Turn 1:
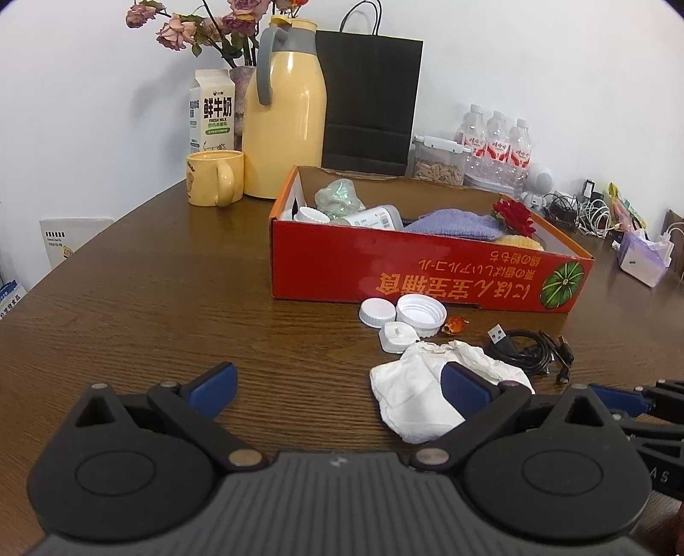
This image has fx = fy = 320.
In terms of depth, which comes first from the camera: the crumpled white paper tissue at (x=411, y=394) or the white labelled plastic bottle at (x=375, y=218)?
crumpled white paper tissue
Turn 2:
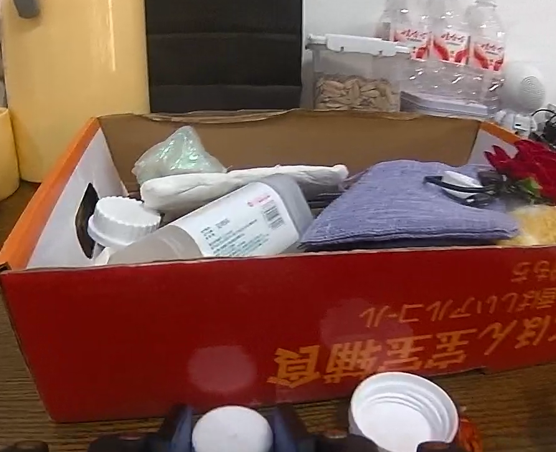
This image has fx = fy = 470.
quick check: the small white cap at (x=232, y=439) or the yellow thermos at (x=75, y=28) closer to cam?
small white cap
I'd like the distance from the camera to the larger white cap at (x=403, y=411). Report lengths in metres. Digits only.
0.157
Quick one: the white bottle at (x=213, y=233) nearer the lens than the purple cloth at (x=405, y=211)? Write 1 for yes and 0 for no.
1
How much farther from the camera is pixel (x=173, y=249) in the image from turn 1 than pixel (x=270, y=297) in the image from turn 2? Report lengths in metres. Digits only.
0.190
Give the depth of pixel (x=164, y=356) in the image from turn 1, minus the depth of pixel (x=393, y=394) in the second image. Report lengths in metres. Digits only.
0.033
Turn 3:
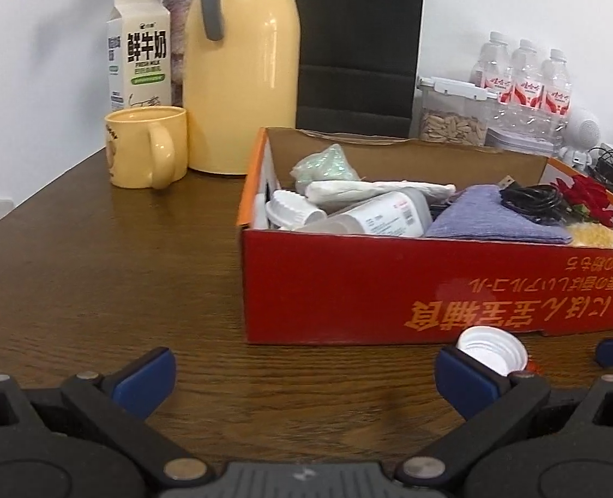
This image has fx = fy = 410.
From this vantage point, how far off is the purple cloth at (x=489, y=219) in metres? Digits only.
0.256
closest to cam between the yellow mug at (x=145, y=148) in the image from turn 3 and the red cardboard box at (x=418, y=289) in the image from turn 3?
red cardboard box
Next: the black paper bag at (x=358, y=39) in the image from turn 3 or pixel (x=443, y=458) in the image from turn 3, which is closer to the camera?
pixel (x=443, y=458) in the image from turn 3
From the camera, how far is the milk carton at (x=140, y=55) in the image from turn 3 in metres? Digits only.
0.467
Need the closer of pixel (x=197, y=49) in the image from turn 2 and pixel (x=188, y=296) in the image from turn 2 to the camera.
pixel (x=188, y=296) in the image from turn 2
